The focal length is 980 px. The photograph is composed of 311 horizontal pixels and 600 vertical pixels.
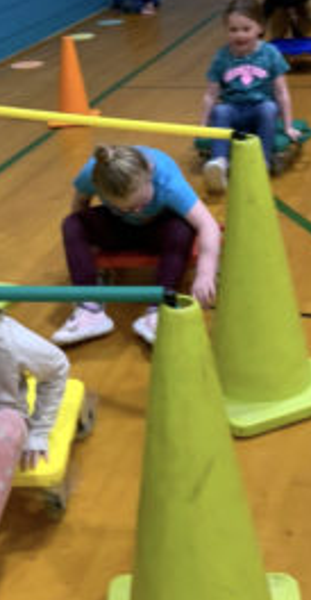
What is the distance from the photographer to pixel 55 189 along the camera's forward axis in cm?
406

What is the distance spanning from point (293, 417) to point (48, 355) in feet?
2.26

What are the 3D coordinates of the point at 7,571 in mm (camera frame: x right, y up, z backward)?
(-289, -524, -1966)

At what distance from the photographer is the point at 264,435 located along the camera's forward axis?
232cm

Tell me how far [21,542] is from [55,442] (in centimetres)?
21

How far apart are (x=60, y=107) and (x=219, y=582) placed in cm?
393

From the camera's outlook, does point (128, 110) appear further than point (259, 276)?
Yes

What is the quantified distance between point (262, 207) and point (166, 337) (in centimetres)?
85

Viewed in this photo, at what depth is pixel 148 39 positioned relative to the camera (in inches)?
277

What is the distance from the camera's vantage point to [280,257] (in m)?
2.34

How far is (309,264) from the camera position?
10.3 feet

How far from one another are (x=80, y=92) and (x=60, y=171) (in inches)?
33.2

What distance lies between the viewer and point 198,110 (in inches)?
199

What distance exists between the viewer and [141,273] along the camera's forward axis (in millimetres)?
3094

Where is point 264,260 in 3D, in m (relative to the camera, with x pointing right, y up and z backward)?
(0.25, 0.09, -2.32)

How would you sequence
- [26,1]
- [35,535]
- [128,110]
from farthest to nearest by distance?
[26,1]
[128,110]
[35,535]

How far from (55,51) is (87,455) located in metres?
5.28

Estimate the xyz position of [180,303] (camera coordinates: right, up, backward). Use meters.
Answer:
(0.04, 0.00, -1.50)

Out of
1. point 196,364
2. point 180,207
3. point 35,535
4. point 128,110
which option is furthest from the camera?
point 128,110

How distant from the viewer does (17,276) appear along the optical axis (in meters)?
3.22

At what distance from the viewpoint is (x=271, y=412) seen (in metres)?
2.33

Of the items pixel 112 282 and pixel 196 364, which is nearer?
pixel 196 364

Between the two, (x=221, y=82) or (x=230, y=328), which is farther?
(x=221, y=82)
